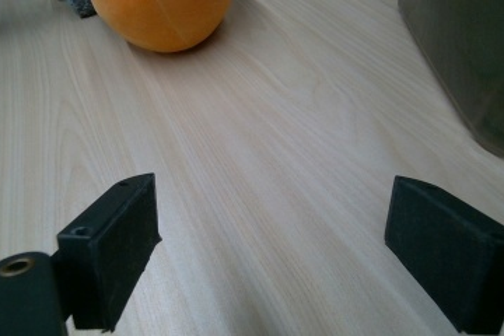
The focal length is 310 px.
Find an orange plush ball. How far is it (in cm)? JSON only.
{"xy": [164, 25], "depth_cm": 23.4}
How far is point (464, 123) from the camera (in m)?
0.19
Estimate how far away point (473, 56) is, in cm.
17.5
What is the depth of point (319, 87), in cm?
22.3
